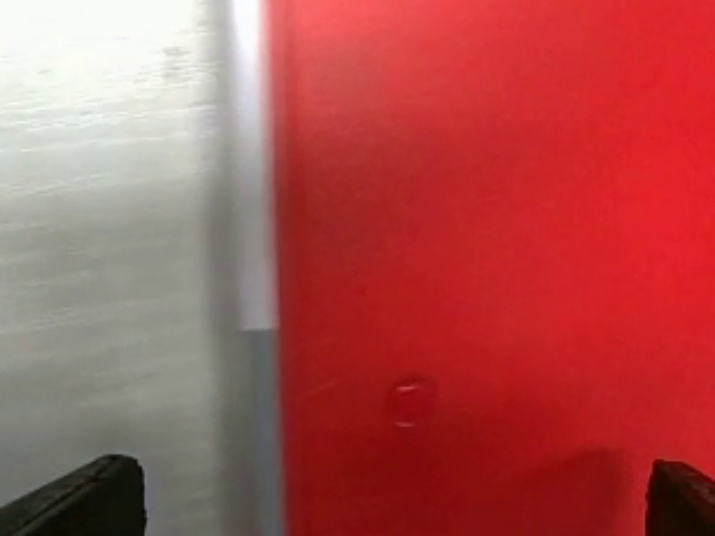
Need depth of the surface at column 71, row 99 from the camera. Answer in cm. 14.2
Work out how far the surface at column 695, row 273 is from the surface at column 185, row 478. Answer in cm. 9.7
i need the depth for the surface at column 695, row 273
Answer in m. 0.161
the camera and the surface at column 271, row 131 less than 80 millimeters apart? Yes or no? no
